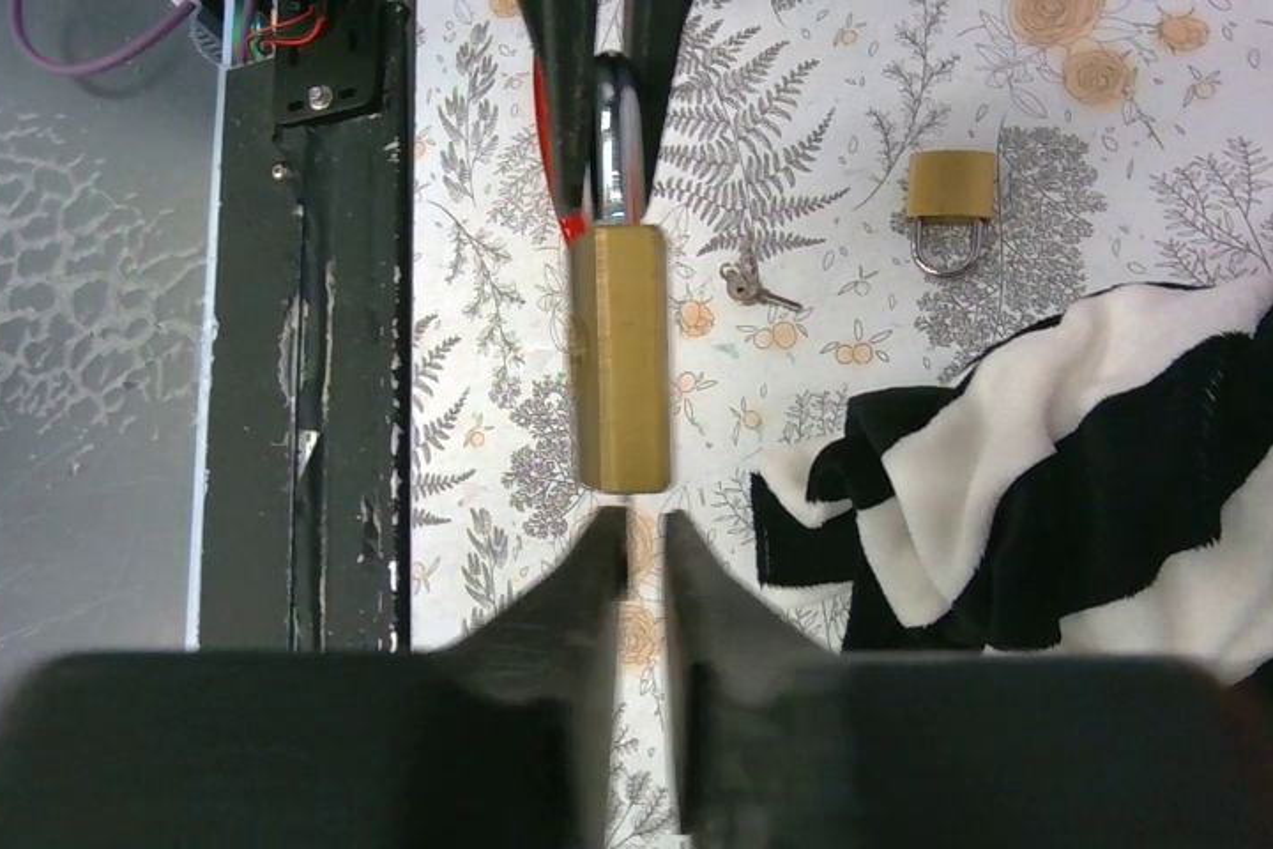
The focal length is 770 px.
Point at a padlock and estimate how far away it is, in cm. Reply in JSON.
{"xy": [955, 175], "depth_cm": 34.1}
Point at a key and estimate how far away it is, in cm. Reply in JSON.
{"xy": [747, 292], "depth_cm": 36.8}
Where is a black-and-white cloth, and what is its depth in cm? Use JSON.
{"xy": [1121, 499], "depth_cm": 23.6}
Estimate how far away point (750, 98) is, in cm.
38.6
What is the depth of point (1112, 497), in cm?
23.7
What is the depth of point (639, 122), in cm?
12.4
